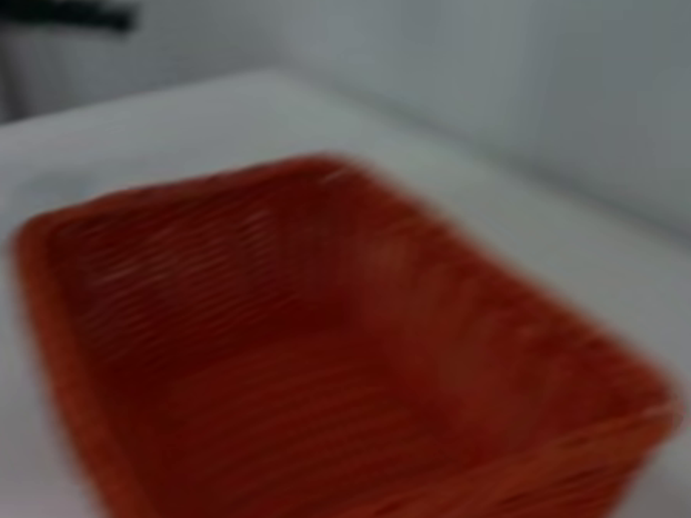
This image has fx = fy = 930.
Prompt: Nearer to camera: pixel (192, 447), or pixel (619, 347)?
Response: It looks like pixel (619, 347) is nearer.

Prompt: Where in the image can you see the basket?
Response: (267, 403)

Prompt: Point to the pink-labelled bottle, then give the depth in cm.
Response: I don't see a pink-labelled bottle.

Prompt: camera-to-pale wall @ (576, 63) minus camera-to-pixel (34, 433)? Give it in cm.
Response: Around 16.6 cm, I think.

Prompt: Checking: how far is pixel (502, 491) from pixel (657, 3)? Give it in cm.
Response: Looks like 39.2 cm.

